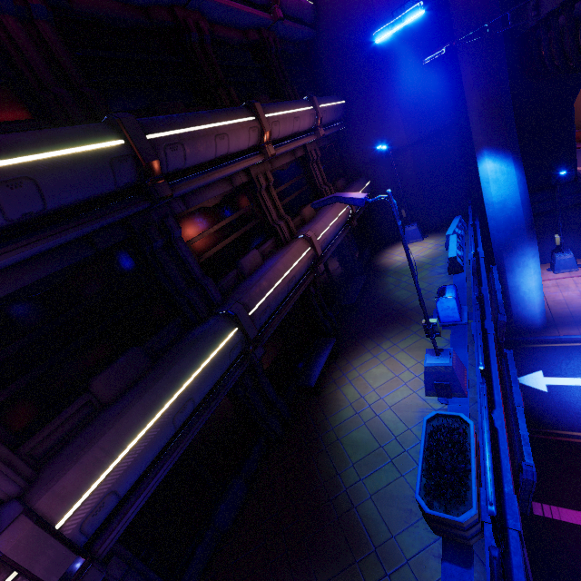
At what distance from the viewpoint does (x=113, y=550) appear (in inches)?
208

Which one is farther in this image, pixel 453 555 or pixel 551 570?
pixel 551 570

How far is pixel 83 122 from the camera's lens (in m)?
5.82

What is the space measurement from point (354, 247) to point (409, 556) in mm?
14804

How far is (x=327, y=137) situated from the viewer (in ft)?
54.9

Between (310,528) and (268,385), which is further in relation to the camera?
(268,385)

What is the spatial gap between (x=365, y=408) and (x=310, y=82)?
17020 mm

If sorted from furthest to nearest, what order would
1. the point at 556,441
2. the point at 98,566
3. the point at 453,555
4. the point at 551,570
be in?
1. the point at 556,441
2. the point at 551,570
3. the point at 453,555
4. the point at 98,566

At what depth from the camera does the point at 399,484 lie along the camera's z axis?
6.69m

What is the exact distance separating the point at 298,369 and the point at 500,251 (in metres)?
10.3

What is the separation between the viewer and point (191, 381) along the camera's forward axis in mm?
6188

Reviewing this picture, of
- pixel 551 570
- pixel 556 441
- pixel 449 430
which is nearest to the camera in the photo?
pixel 449 430

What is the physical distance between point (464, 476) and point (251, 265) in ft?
24.7

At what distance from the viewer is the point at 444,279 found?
43.1ft

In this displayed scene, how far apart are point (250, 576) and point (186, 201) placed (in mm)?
9136

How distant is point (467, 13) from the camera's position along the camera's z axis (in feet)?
37.5

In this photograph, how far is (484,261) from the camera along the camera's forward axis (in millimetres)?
12727

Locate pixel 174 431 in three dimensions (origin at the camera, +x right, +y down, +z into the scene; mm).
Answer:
(-2345, 2861, 5887)

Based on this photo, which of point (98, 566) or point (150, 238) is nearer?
point (98, 566)

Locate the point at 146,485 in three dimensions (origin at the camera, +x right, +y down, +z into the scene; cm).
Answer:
(-272, 368, 548)

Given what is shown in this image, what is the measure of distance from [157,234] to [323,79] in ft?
50.6

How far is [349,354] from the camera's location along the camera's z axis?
11406 millimetres

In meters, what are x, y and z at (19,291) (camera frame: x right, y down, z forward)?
(-4.70, 0.02, 5.04)
